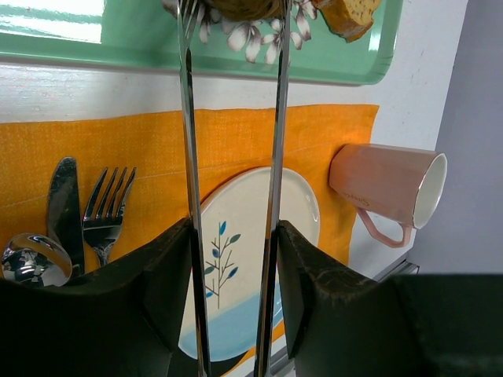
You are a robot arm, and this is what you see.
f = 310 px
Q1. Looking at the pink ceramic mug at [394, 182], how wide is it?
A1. I'd estimate 11.4 centimeters.

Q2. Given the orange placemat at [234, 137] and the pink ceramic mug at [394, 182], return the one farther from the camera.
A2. The pink ceramic mug, I'd say.

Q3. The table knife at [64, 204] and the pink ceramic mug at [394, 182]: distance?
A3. ~29.5 centimeters

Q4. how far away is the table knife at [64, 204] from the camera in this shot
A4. Its depth is about 18.6 centimeters.

